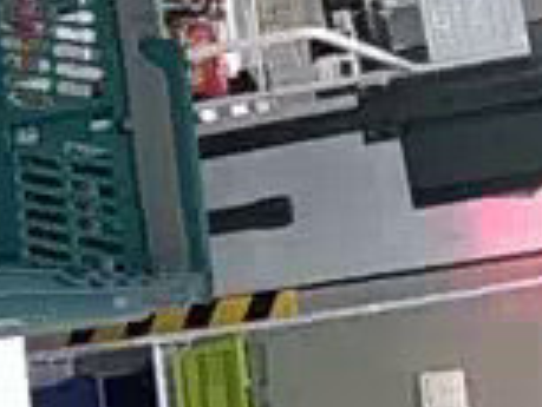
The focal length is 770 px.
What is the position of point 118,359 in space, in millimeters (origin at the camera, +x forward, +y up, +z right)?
(2218, -454, -441)

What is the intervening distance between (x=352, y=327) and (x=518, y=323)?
465 millimetres

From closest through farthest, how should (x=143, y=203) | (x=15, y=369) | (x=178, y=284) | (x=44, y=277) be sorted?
(x=44, y=277)
(x=178, y=284)
(x=143, y=203)
(x=15, y=369)

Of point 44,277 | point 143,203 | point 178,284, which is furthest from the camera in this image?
point 143,203

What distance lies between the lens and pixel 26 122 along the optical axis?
1.766ft

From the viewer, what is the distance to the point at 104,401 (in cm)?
179.0

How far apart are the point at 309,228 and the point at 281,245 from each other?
0.10m

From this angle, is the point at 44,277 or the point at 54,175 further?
the point at 54,175

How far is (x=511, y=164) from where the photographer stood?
1.54 m

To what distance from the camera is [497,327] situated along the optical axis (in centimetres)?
212.7

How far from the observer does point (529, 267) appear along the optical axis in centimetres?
215.2

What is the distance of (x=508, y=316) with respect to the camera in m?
2.13

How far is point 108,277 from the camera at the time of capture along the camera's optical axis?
35.1cm

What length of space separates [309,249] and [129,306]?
6.300ft

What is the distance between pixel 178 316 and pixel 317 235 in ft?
1.58

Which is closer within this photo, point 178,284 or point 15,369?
point 178,284

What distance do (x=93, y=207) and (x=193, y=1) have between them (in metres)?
1.19

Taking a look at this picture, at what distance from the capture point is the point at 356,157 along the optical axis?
2.28 m

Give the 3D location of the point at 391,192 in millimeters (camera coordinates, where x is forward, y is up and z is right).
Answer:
(2250, 29, 352)

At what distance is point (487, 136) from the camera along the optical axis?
4.993 feet

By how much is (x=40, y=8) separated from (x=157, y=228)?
0.18 meters

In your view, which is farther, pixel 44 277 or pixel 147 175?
pixel 147 175

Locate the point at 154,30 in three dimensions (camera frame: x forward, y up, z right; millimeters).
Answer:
(525, 116, -79)
